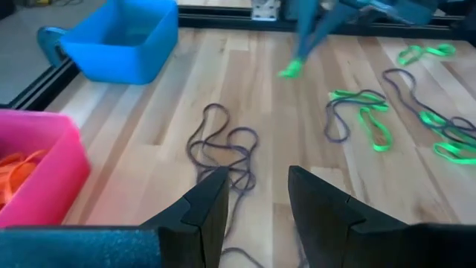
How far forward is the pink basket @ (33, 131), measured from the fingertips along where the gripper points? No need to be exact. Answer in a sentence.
Counting only the direction the gripper points, the pink basket @ (33, 131) is ahead of the jaw tips by 14 cm.
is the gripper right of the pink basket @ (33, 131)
yes
